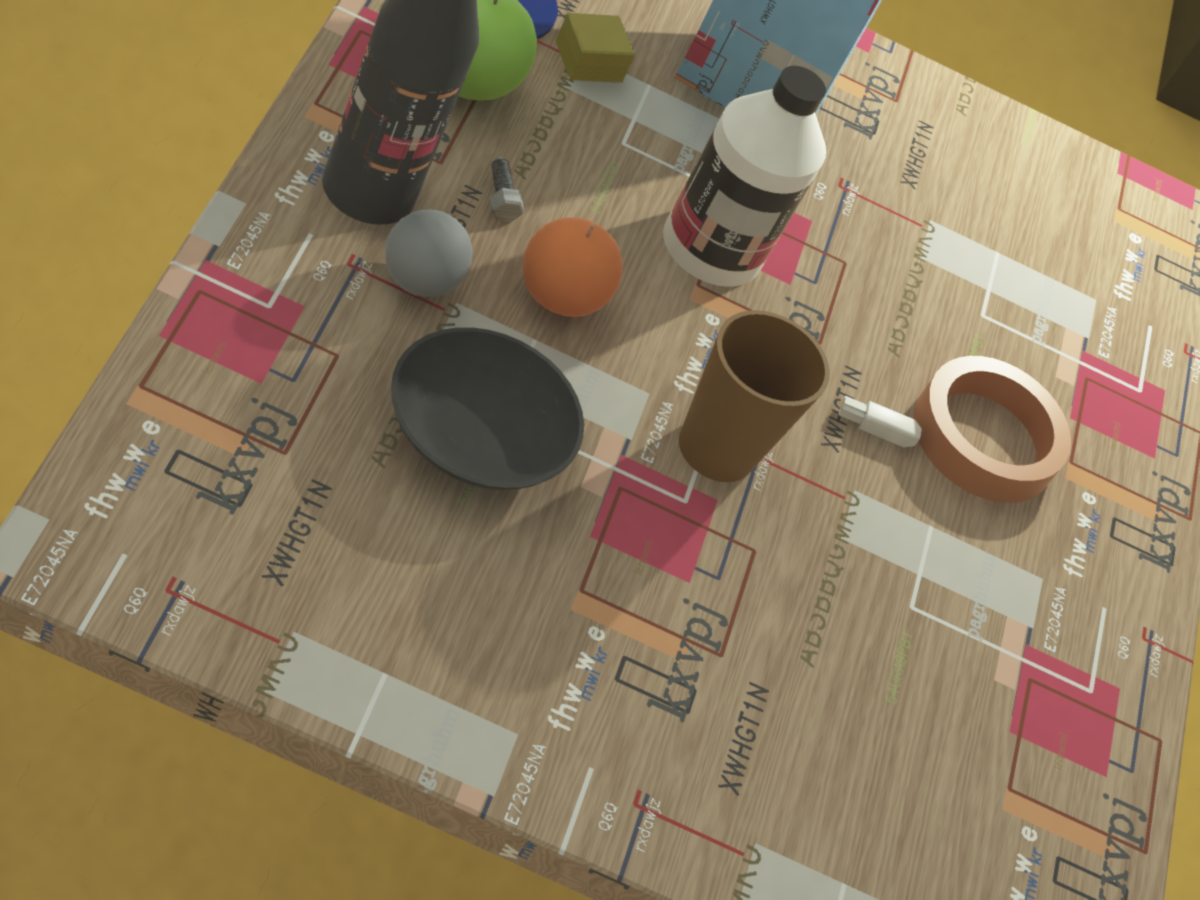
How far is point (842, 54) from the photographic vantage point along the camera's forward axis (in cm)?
148.3

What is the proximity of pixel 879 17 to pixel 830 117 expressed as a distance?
1.323 m

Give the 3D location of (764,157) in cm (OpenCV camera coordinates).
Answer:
(10.1, -17.9, 135.8)

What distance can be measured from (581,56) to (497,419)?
0.317 meters

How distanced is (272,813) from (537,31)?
727 mm

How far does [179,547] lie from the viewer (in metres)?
1.177

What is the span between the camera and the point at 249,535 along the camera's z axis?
1197 mm

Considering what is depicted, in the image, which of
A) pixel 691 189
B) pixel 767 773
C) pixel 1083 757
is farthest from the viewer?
pixel 691 189

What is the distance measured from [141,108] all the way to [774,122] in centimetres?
113.6

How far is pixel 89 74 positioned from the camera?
232.1cm

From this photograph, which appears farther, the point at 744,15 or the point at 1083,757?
the point at 744,15

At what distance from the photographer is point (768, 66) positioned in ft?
4.963

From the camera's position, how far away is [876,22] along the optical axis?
9.330 ft

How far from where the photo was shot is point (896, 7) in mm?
2878

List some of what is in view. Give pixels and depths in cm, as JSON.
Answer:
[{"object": "block", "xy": [594, 47], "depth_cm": 149.7}, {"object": "bolt", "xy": [505, 193], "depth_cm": 139.6}]

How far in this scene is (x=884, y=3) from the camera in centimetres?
287.5

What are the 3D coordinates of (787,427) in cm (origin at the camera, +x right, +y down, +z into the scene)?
(10.9, -1.3, 129.4)

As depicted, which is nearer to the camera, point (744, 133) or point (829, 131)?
point (744, 133)
